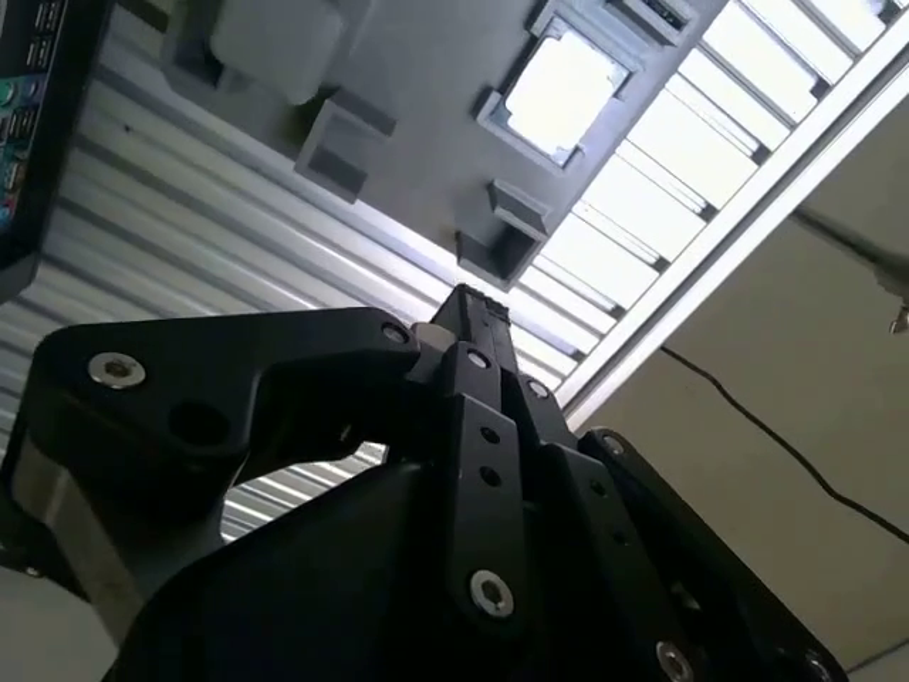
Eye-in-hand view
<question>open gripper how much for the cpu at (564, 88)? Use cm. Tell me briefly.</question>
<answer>Measured across, the cpu at (564, 88) comes to 4 centimeters.</answer>
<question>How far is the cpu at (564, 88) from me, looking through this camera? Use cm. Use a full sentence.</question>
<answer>The z-distance from the camera to the cpu at (564, 88) is 27 centimeters.</answer>
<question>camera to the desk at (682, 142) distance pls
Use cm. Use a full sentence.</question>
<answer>The camera is separated from the desk at (682, 142) by 31 centimeters.</answer>
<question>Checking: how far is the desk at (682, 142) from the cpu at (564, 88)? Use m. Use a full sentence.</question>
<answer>In the real scene, the desk at (682, 142) and the cpu at (564, 88) are separated by 0.08 meters, point to point.</answer>
